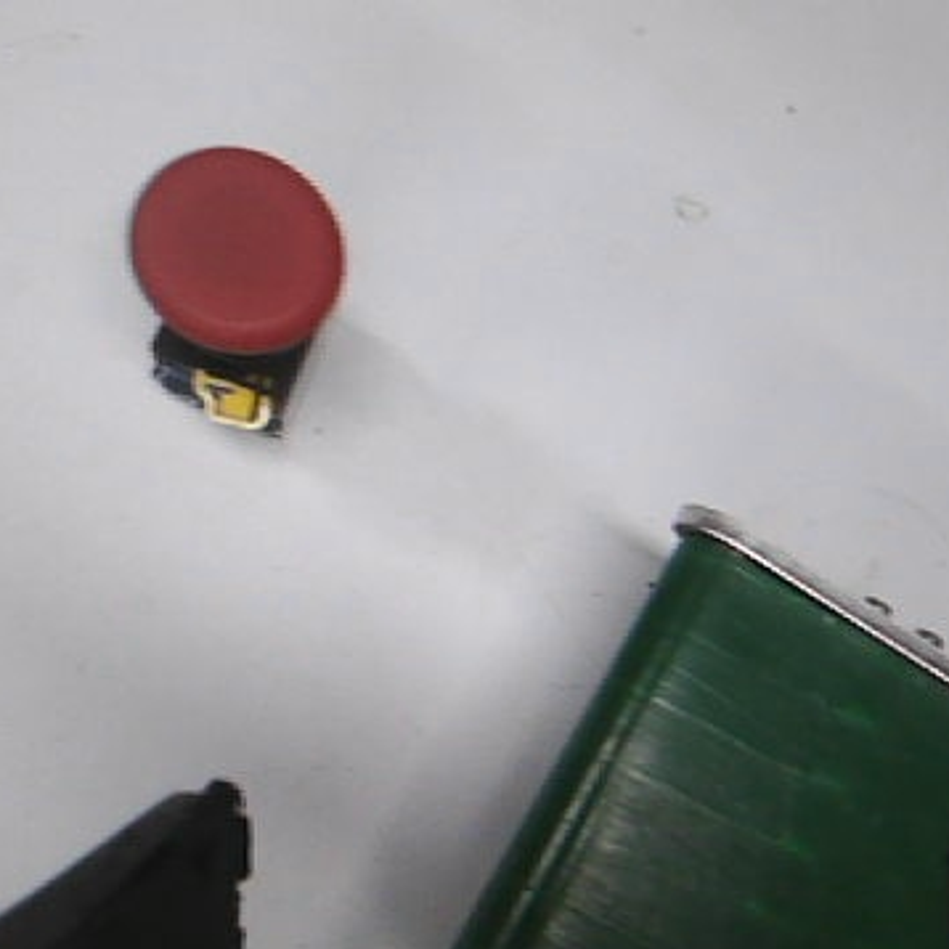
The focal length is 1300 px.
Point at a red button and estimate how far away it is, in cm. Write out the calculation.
Pixel: (231, 237)
Endpoints: (133, 251), (343, 251)
Span in the image = 343 - 133 = 210 px
True span ≈ 3.7 cm
Depth = focal length × true span / span in the image = 1300 × 3.7 / 210 = 22.9 cm
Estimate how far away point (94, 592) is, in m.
0.30
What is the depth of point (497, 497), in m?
0.33
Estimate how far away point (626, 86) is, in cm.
34.1
